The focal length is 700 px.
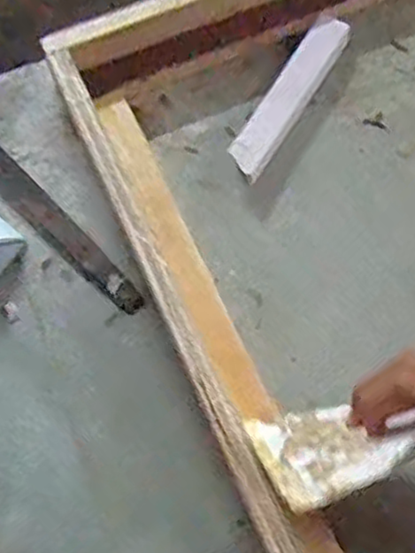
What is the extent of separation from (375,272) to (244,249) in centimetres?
10.3

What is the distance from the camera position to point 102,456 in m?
0.484

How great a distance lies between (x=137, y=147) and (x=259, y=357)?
0.192 metres

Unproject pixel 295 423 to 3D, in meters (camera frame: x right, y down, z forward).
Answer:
(0.058, 0.097, 0.450)

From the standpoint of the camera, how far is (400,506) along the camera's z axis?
43.3 cm

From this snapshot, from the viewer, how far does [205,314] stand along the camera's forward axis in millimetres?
510

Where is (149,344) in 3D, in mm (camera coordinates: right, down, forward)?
(-42, 51, 516)

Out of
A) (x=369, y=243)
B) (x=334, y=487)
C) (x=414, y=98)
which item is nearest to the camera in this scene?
(x=334, y=487)

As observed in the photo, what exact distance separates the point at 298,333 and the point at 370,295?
0.065 m

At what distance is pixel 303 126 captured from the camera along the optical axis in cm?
59.5

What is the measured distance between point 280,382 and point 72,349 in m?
0.157

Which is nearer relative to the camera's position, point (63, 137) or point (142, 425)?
point (142, 425)

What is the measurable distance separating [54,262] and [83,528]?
205 mm

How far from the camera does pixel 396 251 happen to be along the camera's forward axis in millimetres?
546

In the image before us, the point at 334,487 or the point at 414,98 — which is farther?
the point at 414,98

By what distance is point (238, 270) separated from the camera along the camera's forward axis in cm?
54.1

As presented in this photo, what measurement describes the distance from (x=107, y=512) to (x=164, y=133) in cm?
30.8

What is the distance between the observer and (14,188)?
1.893ft

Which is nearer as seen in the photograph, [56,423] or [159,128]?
[56,423]

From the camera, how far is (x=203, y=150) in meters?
0.591

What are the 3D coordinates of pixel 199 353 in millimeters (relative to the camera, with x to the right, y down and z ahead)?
(-5, 51, 460)

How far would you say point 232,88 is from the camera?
61.4 cm

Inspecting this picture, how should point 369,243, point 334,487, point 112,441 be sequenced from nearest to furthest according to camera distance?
point 334,487 → point 112,441 → point 369,243
